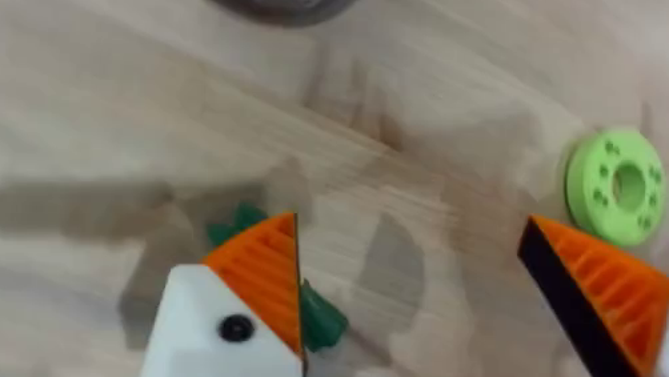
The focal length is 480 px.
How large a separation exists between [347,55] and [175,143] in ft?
0.407

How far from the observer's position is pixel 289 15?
300mm

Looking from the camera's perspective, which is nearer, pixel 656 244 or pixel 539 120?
pixel 539 120

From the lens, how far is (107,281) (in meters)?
0.242

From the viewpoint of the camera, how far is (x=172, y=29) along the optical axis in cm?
27.0

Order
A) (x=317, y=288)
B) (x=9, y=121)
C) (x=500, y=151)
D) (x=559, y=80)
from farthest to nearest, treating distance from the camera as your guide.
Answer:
(x=559, y=80)
(x=500, y=151)
(x=317, y=288)
(x=9, y=121)

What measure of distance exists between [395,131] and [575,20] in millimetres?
195

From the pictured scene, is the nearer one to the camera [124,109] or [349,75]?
[124,109]

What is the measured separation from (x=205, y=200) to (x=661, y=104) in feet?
1.314

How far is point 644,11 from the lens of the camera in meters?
0.442

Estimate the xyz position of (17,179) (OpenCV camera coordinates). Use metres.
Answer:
(-0.156, -0.005, 0.230)

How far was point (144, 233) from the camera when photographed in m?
0.252

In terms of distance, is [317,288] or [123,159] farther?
[317,288]

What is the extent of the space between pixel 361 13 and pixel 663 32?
0.296m

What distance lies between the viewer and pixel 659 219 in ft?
1.415

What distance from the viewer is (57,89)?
0.793 ft

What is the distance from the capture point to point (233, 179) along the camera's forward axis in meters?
0.276

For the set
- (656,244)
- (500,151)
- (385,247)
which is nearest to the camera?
(385,247)

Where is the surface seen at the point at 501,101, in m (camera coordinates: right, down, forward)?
(0.121, -0.063, 0.367)

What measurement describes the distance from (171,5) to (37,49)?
2.90 inches

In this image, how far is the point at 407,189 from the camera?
32.5cm

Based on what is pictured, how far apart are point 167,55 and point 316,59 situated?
90mm

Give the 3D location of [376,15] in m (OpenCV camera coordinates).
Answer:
(0.027, -0.114, 0.328)
